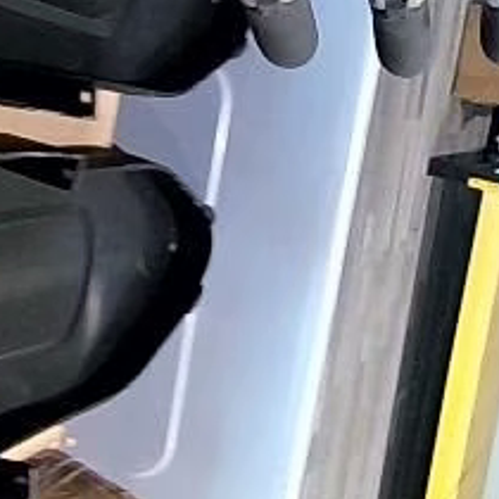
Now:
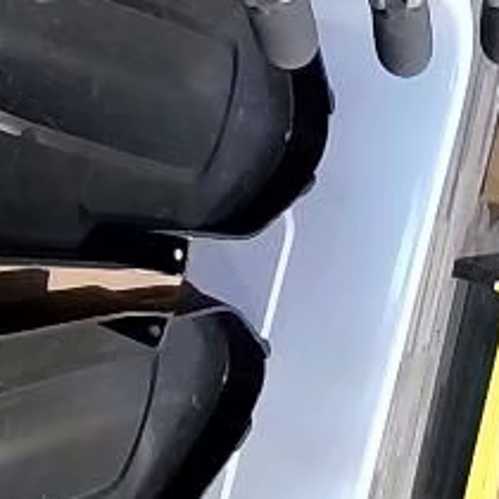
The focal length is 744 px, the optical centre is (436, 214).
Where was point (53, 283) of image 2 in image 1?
out of view
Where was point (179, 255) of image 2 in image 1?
[89, 99]
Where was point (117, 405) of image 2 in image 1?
[49, 262]
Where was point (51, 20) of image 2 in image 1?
out of view
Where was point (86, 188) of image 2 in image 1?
out of view
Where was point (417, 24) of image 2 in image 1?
on the gripper
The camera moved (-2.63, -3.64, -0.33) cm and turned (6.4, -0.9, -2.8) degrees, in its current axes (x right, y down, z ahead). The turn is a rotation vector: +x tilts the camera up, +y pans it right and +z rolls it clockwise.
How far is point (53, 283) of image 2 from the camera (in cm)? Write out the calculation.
Match in image 1: out of view, so can't triangulate
Estimated depth ≈ 28.3 cm
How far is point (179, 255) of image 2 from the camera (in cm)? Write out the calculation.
Match in image 1: (89, 99)
Lens distortion: small
With the camera's turn undone = (89, 99) rotated by (-6.4, 0.9, 2.8) degrees = (111, 167)
Shift in y = 167 − 255 = -88 px
Pixels from centre = 167 − 214 = -47 px
Depth = (focal length × move down − pixels from centre × move ahead) / shift = (744 × (-3.64) − (-47) × (-0.33)) / (-88) = (-2708.16 − 15.51) / (-88) = -2723.67 / (-88) = 31.0 cm
